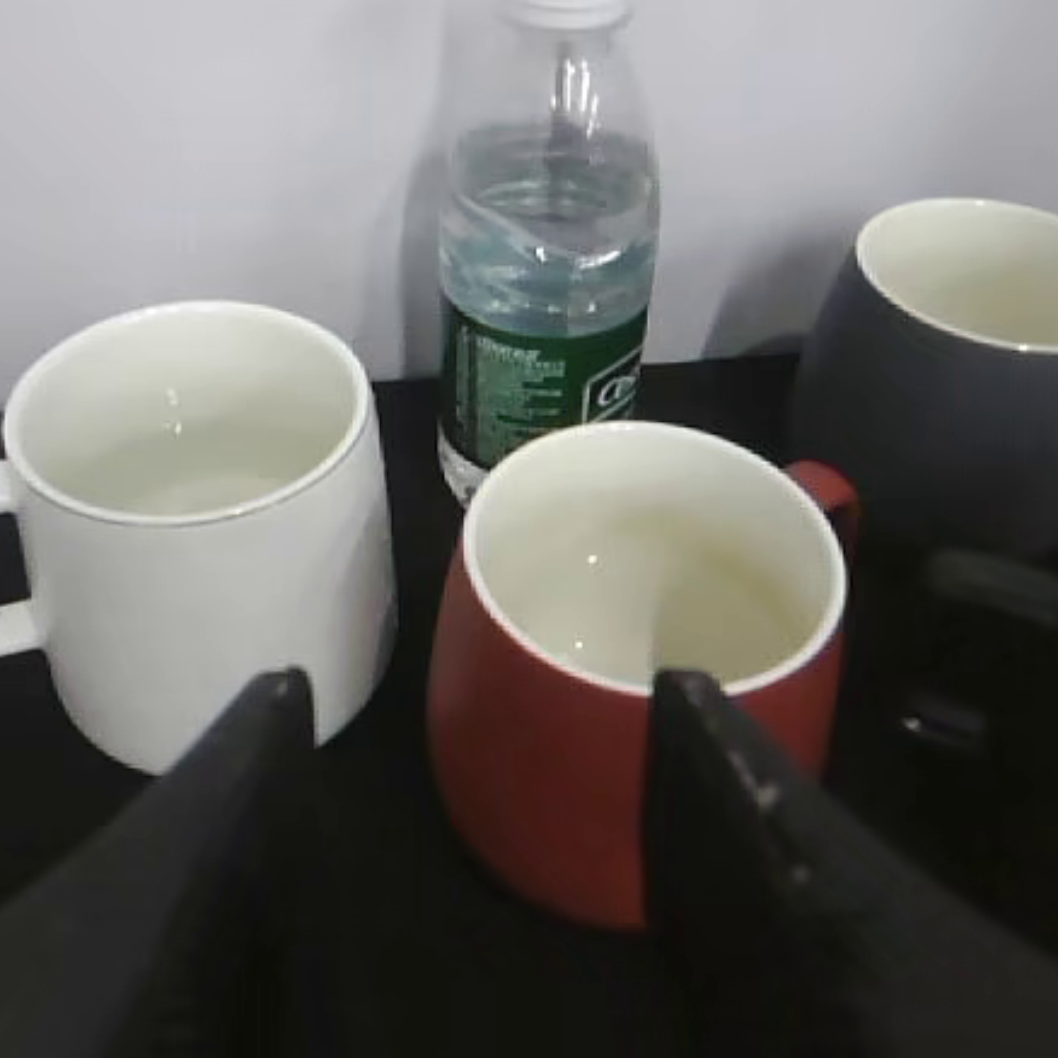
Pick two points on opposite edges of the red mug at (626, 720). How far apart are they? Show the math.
True size ≈ 10.4 cm
Edges: (593, 923), (676, 425)
Size in pixels = sqrt((676 - 593)^2 + (923 - 425)^2) = 505 px
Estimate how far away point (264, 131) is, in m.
0.336
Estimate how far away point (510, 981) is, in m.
0.240
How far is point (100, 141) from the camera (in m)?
0.334
